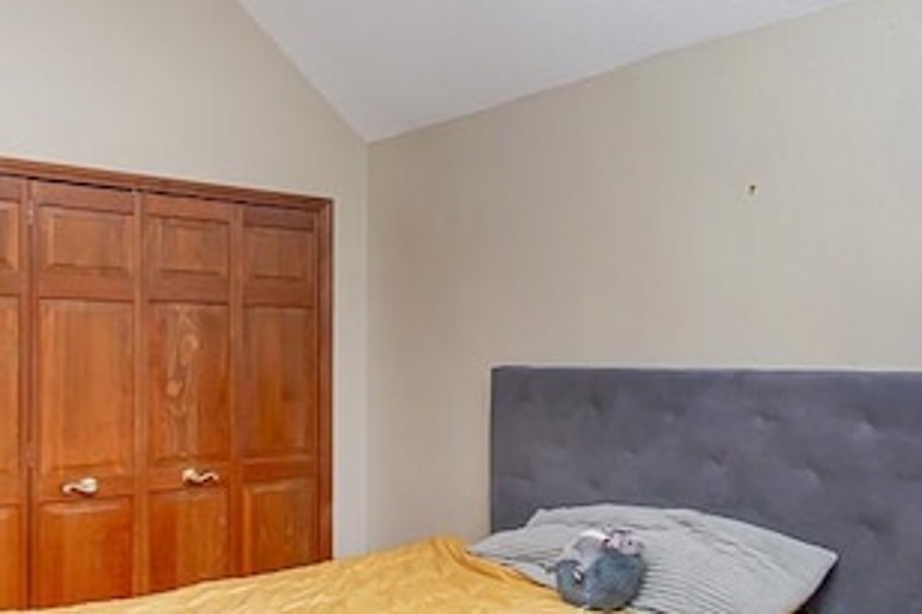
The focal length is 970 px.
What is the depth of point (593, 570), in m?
2.463
